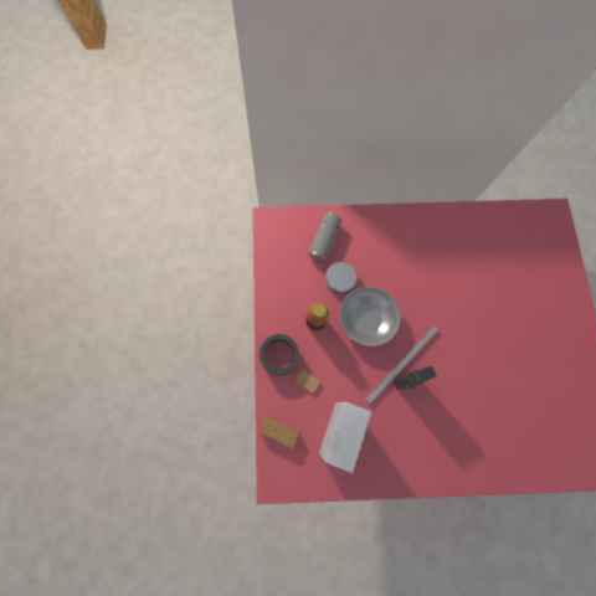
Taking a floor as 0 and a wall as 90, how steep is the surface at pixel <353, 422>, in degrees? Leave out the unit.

0

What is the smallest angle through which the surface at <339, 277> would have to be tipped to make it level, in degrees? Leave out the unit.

0

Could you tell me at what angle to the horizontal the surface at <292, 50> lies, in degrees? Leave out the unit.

90

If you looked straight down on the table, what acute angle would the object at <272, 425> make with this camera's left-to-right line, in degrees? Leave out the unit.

26

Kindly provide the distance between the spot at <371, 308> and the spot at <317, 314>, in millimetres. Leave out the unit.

211

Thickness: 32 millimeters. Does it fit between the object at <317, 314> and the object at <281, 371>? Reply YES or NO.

YES.

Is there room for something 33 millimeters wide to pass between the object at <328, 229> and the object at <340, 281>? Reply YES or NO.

NO.

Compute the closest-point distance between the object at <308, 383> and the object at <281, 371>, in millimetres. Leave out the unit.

17

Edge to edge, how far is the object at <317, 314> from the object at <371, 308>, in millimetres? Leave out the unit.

32

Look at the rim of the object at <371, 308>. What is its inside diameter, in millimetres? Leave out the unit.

151

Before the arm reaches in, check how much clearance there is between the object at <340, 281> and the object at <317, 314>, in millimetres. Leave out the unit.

68

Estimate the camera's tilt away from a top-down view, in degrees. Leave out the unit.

15

